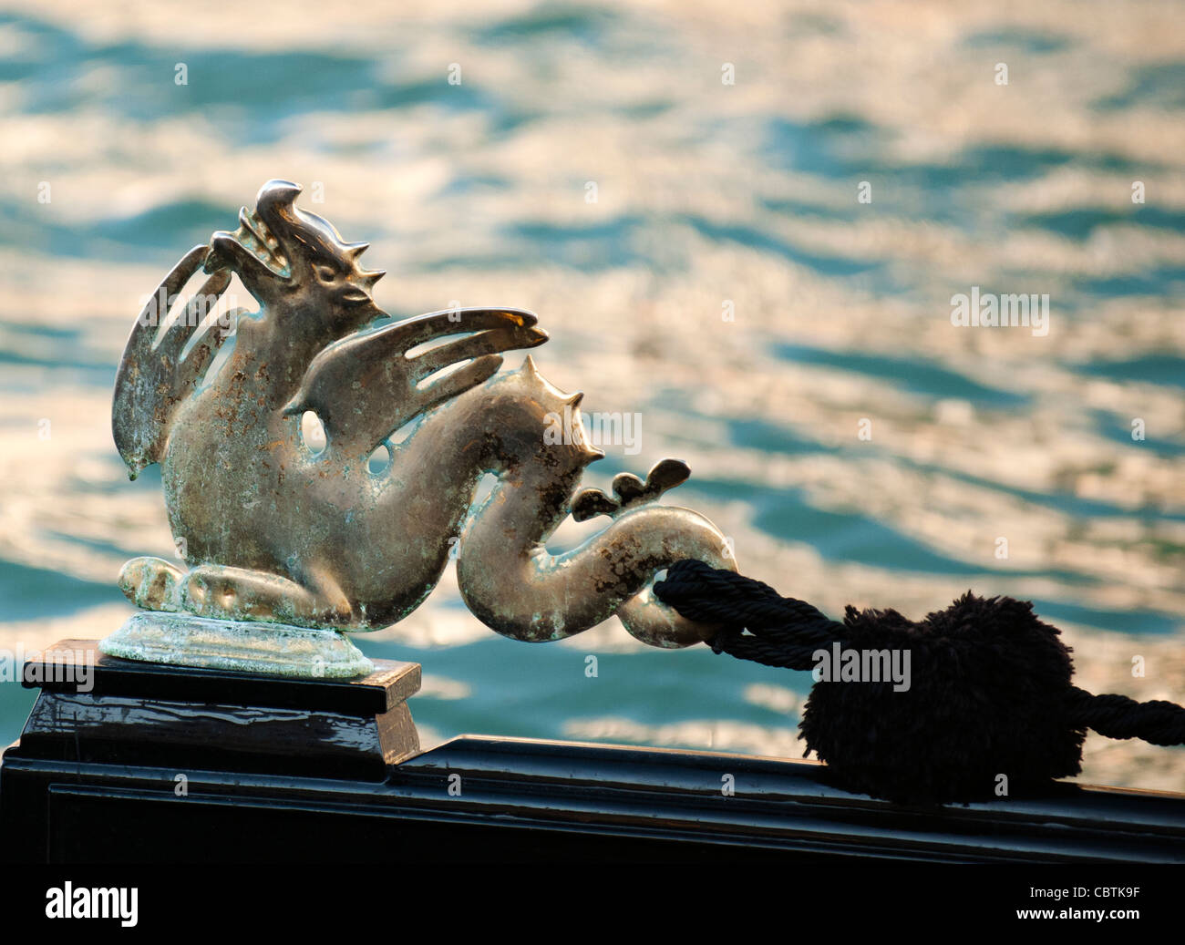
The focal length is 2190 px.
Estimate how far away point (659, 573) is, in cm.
102.9
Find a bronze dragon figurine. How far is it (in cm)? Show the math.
Position in the image: (335, 498)
Edge pixels: (127, 351), (710, 630)
Size in the image = √((710 - 127)² + (630 - 351)²) = 646 px
Actual size ≈ 30.0 cm
Distance from the camera = focal length × actual size / size in the image = 2190 × 30.0 / 646 = 101.7 cm
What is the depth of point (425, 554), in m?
1.010
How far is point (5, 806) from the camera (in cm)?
102.1
